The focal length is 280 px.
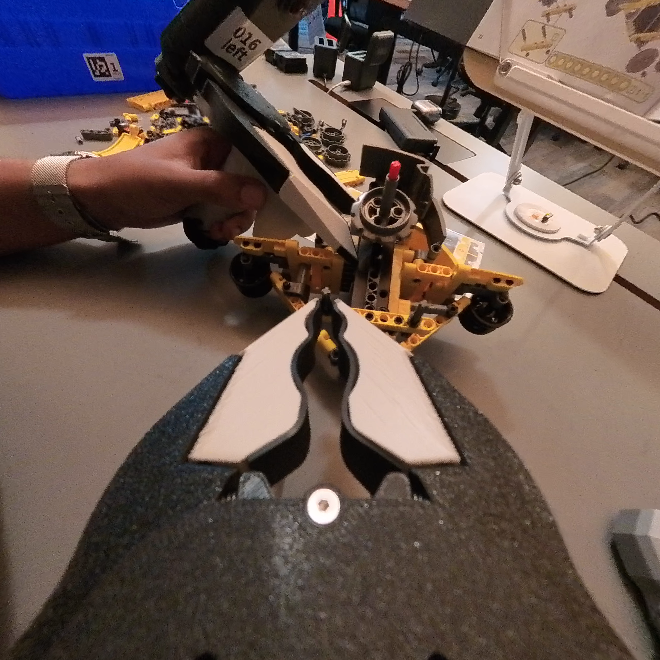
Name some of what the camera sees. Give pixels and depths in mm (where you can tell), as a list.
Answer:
- hub [382,214]: 167 mm
- model [421,267]: 190 mm
- small black pin [325,297]

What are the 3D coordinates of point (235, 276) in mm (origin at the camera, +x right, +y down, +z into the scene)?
(-71, -40, 207)

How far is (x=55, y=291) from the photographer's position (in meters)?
0.22

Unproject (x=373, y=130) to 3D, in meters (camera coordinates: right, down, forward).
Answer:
(0.078, -0.354, 0.491)

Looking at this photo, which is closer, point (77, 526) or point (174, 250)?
point (77, 526)

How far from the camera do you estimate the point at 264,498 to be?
2.15 inches

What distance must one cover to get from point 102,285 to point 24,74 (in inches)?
15.08

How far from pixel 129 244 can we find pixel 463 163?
506mm

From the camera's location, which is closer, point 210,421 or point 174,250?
point 210,421

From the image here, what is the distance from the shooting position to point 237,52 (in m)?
0.19

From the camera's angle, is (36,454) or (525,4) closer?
(36,454)

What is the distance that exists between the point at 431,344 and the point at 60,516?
26.8 cm

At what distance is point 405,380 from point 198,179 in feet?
0.61

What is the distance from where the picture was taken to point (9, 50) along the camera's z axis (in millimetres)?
340

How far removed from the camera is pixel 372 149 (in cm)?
17.4

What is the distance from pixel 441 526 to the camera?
49 mm

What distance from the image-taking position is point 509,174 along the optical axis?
1.300 ft

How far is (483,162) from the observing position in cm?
48.2
